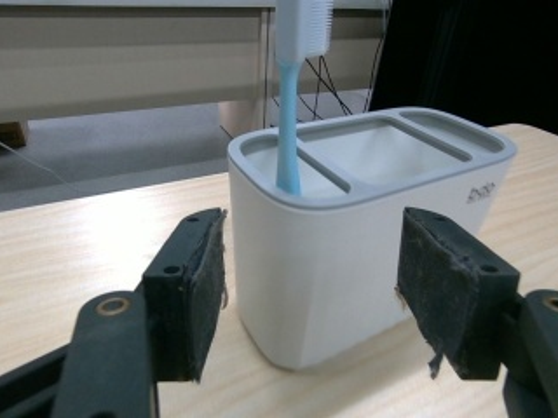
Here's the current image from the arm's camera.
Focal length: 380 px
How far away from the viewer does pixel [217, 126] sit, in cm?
Roughly 220.0 centimeters from the viewpoint.
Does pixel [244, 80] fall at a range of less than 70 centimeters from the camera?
No
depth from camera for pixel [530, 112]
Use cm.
The camera is 112.3 centimeters from pixel [530, 112].
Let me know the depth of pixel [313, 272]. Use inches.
It's about 6.5 inches away.
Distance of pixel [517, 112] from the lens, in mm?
1157 millimeters or so.
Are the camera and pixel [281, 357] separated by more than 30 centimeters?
No
